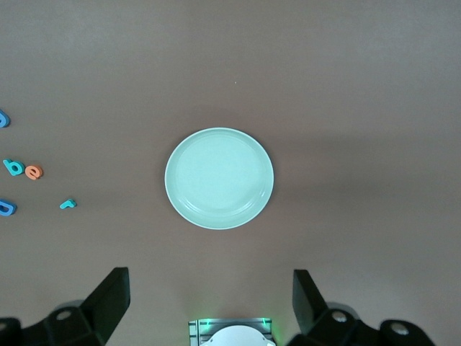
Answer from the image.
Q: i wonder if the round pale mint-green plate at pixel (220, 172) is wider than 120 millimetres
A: yes
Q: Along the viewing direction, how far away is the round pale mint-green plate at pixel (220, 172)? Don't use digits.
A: five hundred twenty-six millimetres
